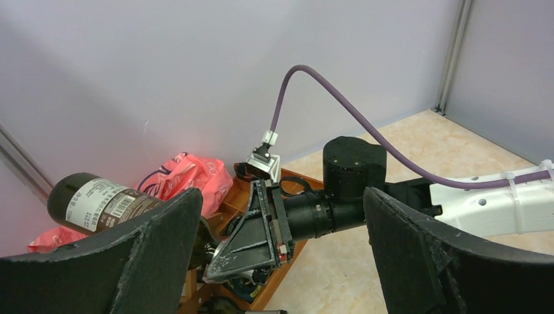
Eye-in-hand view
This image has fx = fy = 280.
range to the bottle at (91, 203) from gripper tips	30.1 centimetres
